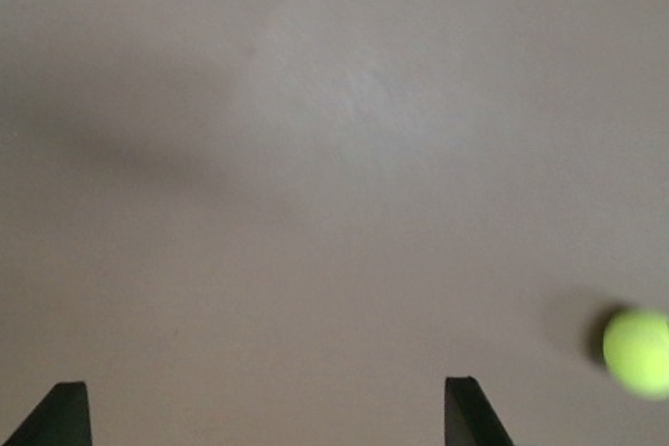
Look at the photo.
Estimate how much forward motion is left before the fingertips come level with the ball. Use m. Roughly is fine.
0.31 m
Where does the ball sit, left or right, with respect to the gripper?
Right
